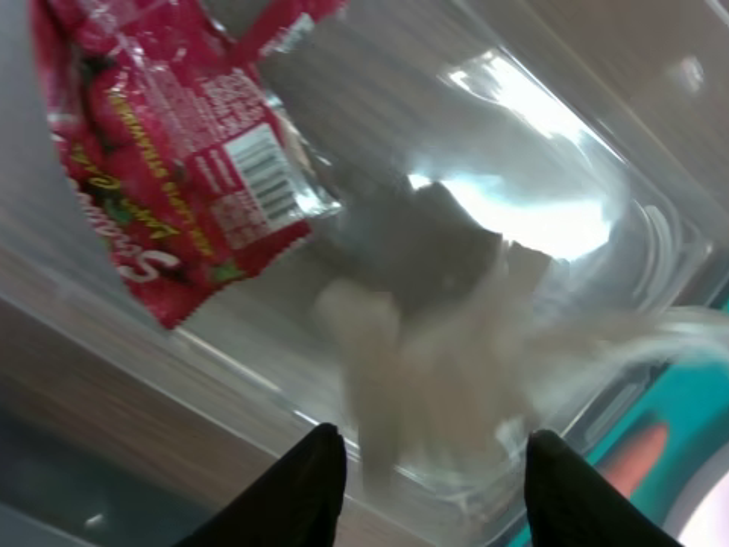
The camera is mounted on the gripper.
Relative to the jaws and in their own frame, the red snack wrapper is eight centimetres left, three centimetres up and eight centimetres forward.
